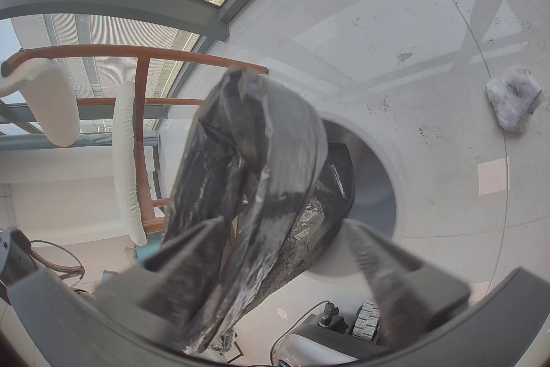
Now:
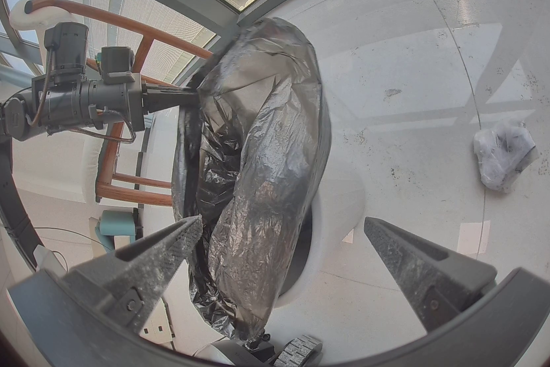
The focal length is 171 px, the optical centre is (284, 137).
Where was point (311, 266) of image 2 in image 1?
[401, 231]
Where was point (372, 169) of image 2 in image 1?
[401, 133]
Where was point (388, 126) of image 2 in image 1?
[407, 89]
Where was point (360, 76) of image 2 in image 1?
[369, 46]
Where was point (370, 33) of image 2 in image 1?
[367, 1]
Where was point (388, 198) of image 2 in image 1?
[422, 155]
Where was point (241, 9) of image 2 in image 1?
[219, 4]
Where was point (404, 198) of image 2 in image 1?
[435, 152]
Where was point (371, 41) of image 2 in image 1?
[370, 9]
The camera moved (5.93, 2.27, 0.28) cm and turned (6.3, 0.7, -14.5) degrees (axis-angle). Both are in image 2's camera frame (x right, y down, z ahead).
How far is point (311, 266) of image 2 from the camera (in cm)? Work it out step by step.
Match in image 1: (401, 231)
Lens distortion: too large to triangulate
Estimated depth ≈ 11.4 cm
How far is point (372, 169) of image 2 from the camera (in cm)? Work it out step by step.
Match in image 1: (401, 133)
Lens distortion: too large to triangulate
Estimated depth ≈ 31.4 cm
